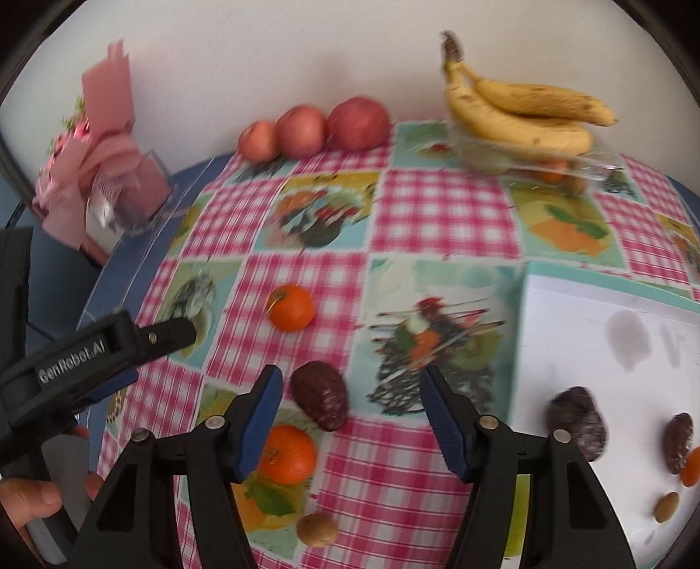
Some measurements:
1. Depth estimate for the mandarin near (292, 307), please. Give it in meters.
0.175
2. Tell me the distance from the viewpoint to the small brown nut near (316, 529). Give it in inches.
4.4
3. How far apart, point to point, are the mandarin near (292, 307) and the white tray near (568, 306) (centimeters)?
19.5
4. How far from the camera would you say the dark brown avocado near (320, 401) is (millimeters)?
142
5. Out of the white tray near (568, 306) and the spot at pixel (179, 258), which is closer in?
white tray near (568, 306)
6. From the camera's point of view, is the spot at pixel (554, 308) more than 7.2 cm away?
Yes
